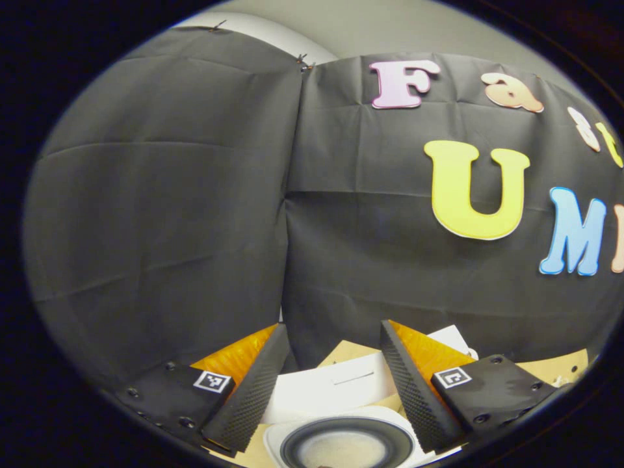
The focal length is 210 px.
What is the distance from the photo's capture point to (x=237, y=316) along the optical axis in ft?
2.327

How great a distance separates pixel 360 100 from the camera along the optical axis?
2.207 feet

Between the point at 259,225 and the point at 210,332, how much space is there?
19.70 inches

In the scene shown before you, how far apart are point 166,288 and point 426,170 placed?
3.014 feet

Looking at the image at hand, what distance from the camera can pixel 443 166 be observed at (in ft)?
1.709

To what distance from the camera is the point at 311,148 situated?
31.07 inches

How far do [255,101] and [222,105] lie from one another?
0.157 m

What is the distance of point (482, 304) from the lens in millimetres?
466

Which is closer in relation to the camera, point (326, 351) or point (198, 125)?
point (198, 125)

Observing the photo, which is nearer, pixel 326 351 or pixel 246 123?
pixel 246 123

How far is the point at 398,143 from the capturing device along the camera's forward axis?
0.603 metres

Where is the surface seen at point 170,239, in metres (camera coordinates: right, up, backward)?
(-0.426, -0.016, -0.518)

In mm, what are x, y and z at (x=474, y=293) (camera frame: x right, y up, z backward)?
(513, -216, -486)

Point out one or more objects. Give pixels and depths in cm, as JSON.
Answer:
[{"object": "raised lid", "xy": [333, 383], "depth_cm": 10.5}]

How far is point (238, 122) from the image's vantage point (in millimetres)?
625

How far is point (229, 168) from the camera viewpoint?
638 mm

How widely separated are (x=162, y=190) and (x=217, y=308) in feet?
1.586

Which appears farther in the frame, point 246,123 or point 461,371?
point 246,123
